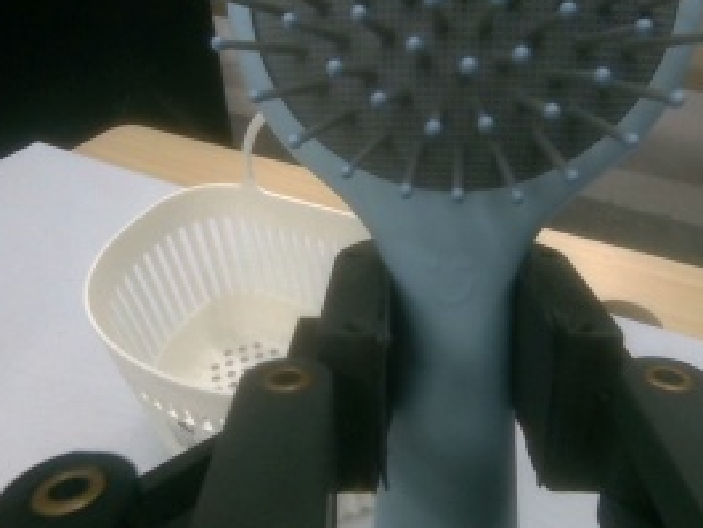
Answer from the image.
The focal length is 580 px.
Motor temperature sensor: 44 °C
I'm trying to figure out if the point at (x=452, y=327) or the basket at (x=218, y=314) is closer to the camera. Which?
the point at (x=452, y=327)
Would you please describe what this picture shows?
A gripper with black jaws holds a blue hairbrush upright in front of a cream plastic basket on a white surface.
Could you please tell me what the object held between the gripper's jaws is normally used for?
Brushing hair
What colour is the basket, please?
The basket is cream or off-white.
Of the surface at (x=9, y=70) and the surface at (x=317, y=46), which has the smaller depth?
the surface at (x=317, y=46)
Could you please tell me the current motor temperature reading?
44 °C
